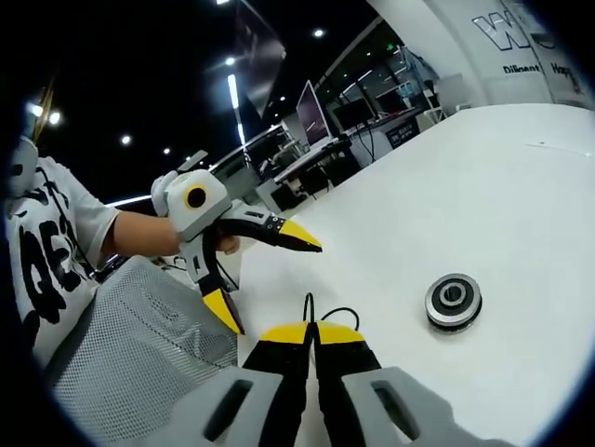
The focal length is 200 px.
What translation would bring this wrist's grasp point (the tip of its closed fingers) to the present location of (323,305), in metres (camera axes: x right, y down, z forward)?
(0.013, 0.016, 0.067)

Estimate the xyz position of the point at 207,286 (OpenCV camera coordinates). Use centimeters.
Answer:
(-9.3, 5.3, 16.6)

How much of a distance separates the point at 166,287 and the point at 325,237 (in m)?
0.262

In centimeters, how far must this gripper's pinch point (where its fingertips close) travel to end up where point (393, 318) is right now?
6.5

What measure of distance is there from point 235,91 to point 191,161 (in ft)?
7.777

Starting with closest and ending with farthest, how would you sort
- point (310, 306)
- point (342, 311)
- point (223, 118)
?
point (342, 311) → point (310, 306) → point (223, 118)

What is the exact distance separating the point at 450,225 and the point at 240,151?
542.1 cm

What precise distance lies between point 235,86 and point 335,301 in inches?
128.45

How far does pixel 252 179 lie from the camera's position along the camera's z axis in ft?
14.545

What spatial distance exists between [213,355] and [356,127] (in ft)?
8.683

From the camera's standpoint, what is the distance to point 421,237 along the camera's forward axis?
0.621ft

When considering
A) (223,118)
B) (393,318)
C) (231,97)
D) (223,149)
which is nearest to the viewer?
(393,318)

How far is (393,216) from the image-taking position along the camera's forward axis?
25.8cm

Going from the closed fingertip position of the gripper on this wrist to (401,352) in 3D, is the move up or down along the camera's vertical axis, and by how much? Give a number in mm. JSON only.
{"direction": "down", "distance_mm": 22}

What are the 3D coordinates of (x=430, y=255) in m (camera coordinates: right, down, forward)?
(0.120, 0.025, 0.161)

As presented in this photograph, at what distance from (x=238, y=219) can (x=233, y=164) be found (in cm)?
525.9

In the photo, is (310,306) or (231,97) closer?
(310,306)

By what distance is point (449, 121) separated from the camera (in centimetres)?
52.8

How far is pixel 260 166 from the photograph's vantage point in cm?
360.5

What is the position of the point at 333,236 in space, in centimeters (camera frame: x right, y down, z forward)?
(4.3, 1.0, 31.2)

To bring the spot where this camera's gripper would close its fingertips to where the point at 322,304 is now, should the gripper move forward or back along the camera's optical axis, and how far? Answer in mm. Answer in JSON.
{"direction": "forward", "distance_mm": 69}

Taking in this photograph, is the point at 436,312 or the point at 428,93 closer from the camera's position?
the point at 436,312

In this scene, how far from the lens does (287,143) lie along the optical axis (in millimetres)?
3775

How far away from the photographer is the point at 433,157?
0.346 m

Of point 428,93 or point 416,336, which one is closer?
point 416,336

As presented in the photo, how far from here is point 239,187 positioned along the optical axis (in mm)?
4475

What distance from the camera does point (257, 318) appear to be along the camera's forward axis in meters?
0.232
